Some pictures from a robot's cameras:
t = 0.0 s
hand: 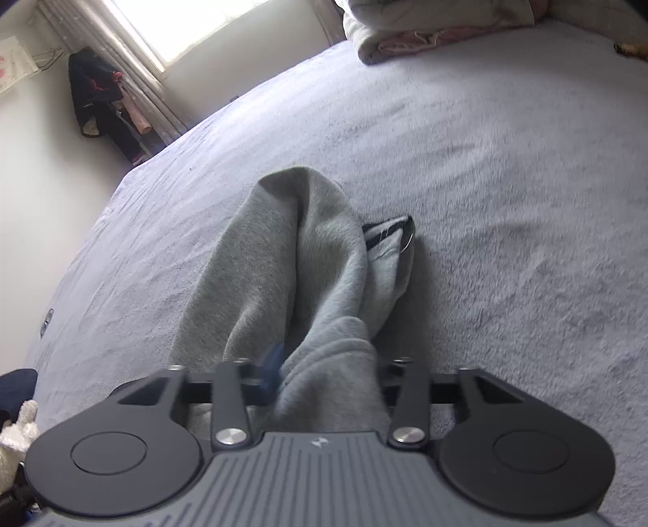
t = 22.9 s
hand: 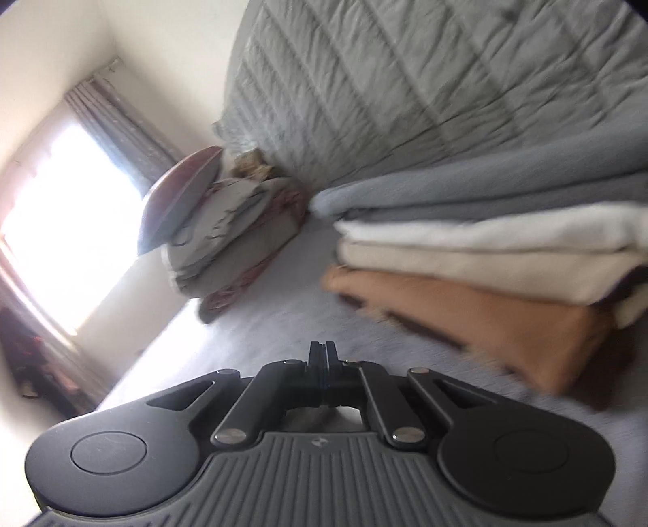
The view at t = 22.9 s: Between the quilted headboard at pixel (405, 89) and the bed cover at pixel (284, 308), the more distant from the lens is the bed cover.
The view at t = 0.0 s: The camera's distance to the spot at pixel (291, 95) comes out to 68.7 centimetres.
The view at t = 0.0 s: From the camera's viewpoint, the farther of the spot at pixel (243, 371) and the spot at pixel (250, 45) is the spot at pixel (250, 45).
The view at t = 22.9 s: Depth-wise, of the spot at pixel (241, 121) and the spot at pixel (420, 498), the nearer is the spot at pixel (420, 498).
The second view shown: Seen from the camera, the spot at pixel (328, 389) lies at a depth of 9.0 centimetres.
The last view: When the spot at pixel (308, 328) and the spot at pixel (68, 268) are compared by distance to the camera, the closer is the spot at pixel (308, 328).
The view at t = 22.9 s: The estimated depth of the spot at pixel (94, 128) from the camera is 178.5 centimetres.
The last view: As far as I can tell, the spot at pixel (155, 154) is 210.6 centimetres from the camera.
